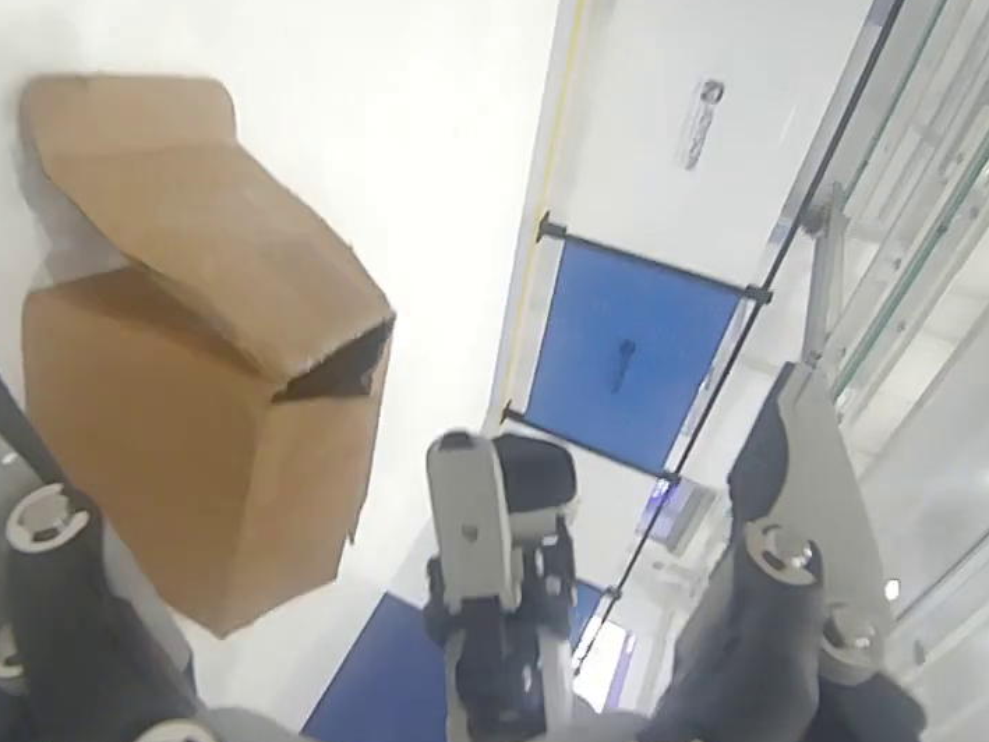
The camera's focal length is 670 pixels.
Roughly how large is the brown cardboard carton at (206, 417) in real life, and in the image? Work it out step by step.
True size ≈ 16.9 cm
Edges: (205, 626), (209, 81)
Size in the image = √((209 − 205)² + (626 − 81)²) = 545 px
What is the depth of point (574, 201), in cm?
355.6
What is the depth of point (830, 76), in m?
2.70
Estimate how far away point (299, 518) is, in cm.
19.5
